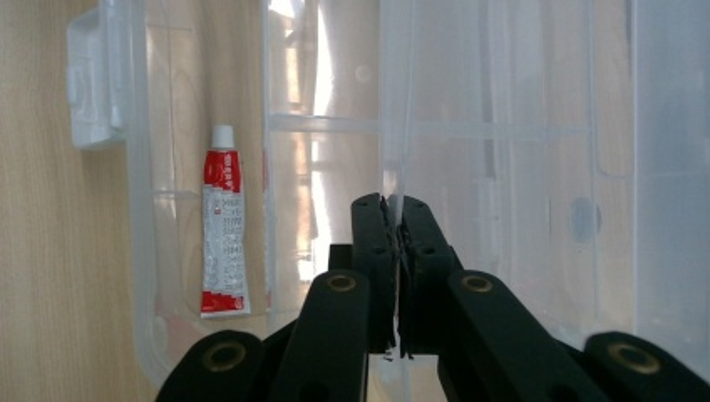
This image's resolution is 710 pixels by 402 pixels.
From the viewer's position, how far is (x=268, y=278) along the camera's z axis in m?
0.274

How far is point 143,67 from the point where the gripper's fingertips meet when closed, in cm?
13.8

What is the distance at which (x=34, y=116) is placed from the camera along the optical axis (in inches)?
8.90

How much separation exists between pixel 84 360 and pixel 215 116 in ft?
0.600

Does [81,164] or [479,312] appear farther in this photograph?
[81,164]

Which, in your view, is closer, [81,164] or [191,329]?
[81,164]

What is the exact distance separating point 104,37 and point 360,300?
169mm

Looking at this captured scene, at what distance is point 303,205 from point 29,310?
0.602 feet

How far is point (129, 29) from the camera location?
16.2 centimetres

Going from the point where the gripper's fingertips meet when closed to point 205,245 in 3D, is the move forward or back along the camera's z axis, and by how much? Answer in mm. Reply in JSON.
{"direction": "forward", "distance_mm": 135}

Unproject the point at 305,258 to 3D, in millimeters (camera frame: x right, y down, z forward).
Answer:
(-37, 45, 280)

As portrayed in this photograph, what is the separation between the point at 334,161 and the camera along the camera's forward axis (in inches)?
10.91

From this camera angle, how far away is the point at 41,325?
8.90 inches

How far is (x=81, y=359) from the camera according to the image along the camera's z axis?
0.764ft

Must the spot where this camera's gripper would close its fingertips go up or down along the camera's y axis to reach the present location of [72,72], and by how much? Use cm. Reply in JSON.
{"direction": "up", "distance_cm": 7.3}

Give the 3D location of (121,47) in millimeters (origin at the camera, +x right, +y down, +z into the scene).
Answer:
(-103, -68, 160)

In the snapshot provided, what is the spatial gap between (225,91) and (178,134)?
46 mm

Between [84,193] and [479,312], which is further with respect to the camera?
[84,193]

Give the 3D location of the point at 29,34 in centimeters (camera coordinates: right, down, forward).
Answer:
(-20.3, -10.4, 22.6)

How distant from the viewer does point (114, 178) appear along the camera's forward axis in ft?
0.790

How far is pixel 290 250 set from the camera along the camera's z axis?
27.9cm

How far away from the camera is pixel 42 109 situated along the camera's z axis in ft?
0.747

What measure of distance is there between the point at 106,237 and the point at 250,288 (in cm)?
10.0

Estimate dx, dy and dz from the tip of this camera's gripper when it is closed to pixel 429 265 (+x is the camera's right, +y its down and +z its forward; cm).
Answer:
(0.7, 0.7, -3.4)

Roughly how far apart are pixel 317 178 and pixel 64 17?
0.633ft
